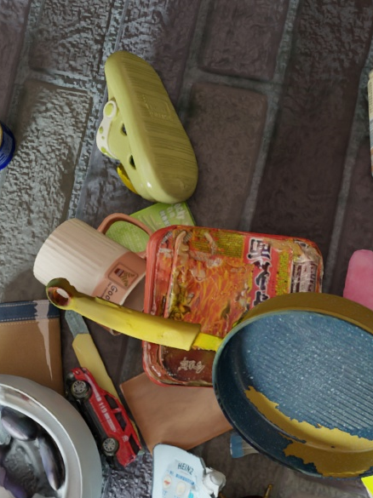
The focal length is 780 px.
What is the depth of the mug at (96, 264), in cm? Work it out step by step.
Edge pixels: (39, 248), (144, 277)
True size ≈ 11.5 cm
Size in pixels = sqrt((144 - 39)^2 + (277 - 248)^2) = 109 px
Distance from the camera = focal length * true size / size in pixels = 780 * 11.5 / 109 = 82.3 cm
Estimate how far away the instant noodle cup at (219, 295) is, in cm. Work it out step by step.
Edge pixels: (144, 289), (321, 289)
True size ≈ 18.4 cm
Size in pixels = 321 - 144 = 177 px
Distance from the camera = focal length * true size / size in pixels = 780 * 18.4 / 177 = 81.1 cm
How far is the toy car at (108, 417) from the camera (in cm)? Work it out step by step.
Edge pixels: (76, 367), (131, 463)
True size ≈ 11.9 cm
Size in pixels = sqrt((131 - 76)^2 + (463 - 367)^2) = 111 px
Distance from the camera = focal length * true size / size in pixels = 780 * 11.9 / 111 = 83.6 cm
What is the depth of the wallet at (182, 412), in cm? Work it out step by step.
Edge pixels: (146, 374), (180, 448)
True size ≈ 8.9 cm
Size in pixels = sqrt((180 - 146)^2 + (448 - 374)^2) = 81 px
Distance from the camera = focal length * true size / size in pixels = 780 * 8.9 / 81 = 85.7 cm
